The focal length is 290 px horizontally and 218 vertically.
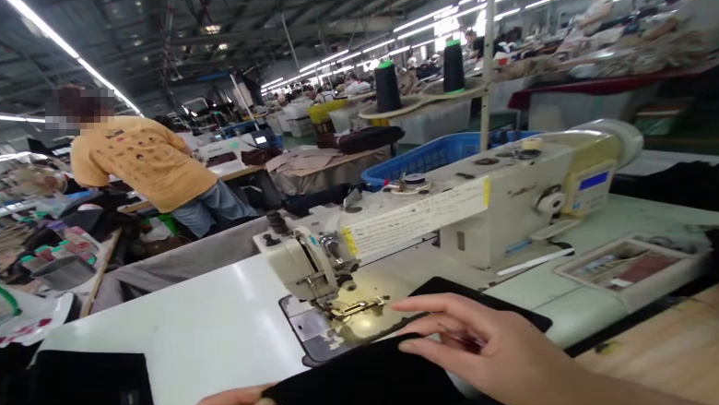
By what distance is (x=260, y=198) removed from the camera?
2274mm

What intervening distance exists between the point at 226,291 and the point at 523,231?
2.015ft

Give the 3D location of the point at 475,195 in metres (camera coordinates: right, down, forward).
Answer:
(0.146, -0.008, 0.404)

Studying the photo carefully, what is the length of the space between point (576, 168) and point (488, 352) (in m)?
0.408

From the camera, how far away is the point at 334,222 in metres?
0.336

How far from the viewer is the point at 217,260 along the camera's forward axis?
996 millimetres

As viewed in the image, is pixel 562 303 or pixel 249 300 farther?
pixel 249 300

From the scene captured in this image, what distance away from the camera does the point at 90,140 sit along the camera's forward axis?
121.0 centimetres

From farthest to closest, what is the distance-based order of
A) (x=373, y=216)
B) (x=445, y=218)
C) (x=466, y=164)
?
(x=466, y=164)
(x=445, y=218)
(x=373, y=216)

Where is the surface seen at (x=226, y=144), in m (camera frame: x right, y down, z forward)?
(-0.886, -0.504, 1.907)

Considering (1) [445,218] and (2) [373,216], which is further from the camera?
(1) [445,218]

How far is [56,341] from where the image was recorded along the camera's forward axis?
43.2 cm

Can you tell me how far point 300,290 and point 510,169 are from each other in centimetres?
34.3

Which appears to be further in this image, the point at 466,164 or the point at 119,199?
the point at 119,199

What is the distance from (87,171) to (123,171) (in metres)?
0.170

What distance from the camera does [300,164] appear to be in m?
1.573

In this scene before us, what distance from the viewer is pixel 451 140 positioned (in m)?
1.635

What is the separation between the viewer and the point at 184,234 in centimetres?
176.1

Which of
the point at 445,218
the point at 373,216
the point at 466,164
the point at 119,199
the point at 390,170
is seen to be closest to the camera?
the point at 373,216

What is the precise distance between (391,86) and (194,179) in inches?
49.09

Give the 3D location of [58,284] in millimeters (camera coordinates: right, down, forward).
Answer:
(-1020, 352, 786)

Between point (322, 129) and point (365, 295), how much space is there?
6.022 metres

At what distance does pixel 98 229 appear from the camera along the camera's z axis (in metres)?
1.206
